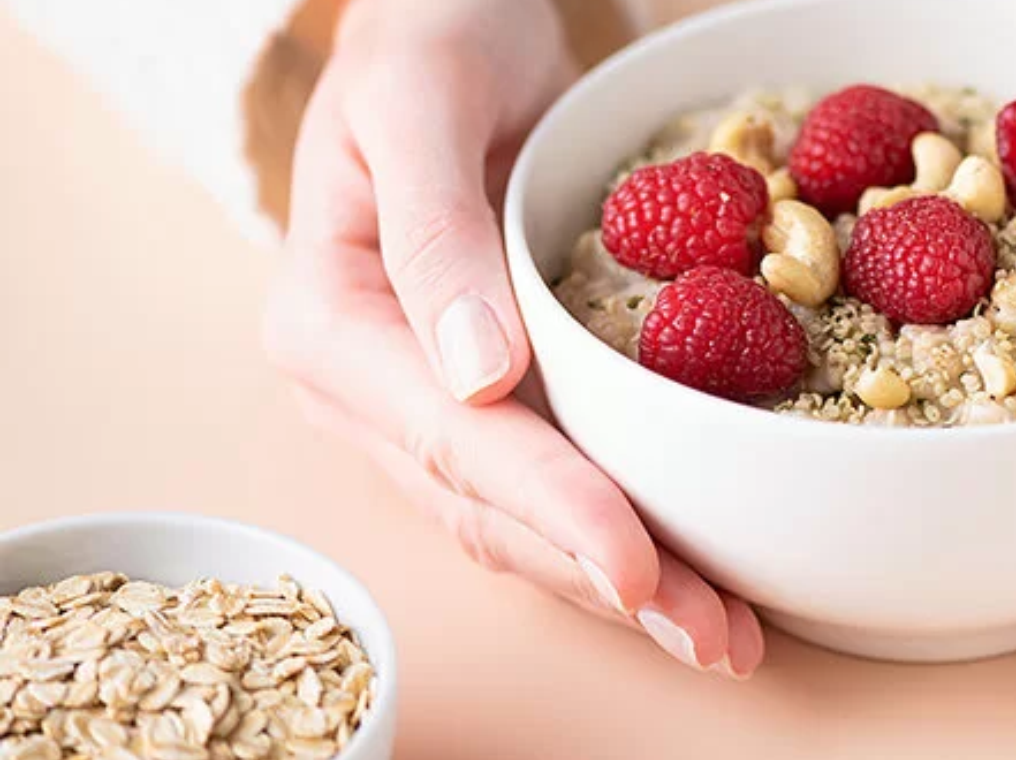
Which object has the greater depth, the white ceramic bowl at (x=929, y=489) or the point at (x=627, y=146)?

the point at (x=627, y=146)

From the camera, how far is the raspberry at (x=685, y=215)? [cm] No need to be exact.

~47 centimeters

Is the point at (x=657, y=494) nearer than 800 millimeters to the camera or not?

yes

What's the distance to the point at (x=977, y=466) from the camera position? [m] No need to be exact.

~0.43 meters

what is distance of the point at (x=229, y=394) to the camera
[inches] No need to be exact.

~21 inches

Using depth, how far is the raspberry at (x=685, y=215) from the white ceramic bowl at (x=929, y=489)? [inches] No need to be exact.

~3 inches

